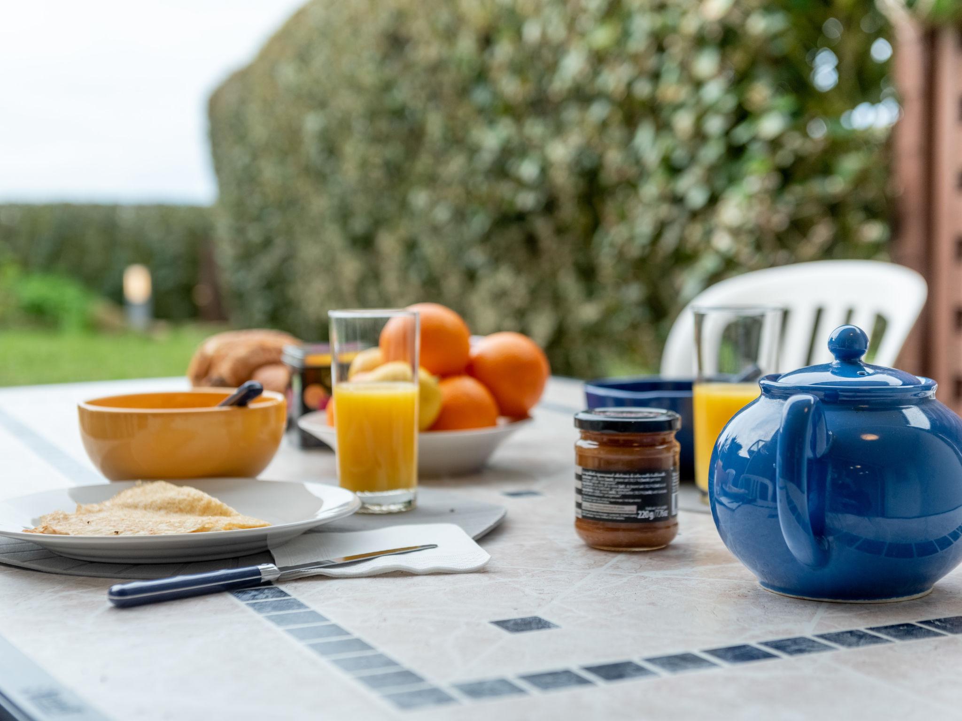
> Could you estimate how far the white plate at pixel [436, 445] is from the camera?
128.5 centimetres
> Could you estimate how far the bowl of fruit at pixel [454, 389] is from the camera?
132.4 centimetres
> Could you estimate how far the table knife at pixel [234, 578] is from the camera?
94.2 centimetres
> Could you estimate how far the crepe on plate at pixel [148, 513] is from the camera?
101.2 centimetres
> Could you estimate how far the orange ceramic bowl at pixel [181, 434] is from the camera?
114.5 centimetres
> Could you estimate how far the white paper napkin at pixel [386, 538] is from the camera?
102.9 centimetres
